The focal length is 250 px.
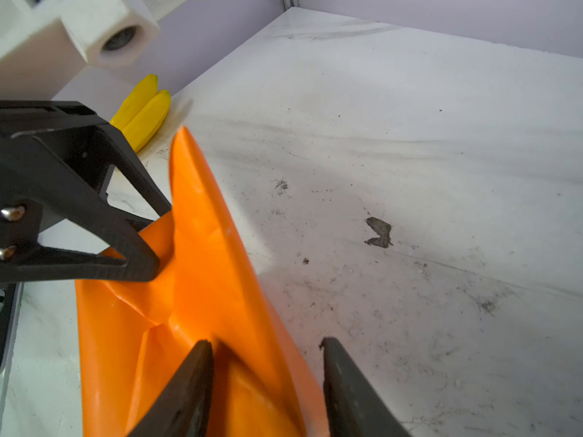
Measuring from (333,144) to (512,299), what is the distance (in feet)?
0.693

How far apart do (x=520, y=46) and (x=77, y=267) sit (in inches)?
19.03

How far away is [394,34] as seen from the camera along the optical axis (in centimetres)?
39.6

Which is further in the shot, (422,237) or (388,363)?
(422,237)

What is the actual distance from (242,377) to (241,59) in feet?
1.886

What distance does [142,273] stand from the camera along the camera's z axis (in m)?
0.119

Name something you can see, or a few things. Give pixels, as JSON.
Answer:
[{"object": "paper", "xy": [202, 265]}]

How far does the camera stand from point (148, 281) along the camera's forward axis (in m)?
0.122

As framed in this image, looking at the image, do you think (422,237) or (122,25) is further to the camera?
(422,237)

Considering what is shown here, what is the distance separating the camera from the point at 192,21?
1.646 feet

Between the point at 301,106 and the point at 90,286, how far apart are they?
33.8 centimetres

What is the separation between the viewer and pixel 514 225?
0.715 feet

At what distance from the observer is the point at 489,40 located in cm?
34.3

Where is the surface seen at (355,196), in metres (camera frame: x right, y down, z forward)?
(0.066, -0.022, 0.269)

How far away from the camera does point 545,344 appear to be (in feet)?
0.585

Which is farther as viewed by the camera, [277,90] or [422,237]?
[277,90]

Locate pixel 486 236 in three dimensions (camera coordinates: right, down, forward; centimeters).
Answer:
(15.6, 1.3, 21.8)

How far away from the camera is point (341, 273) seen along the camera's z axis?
0.760 ft
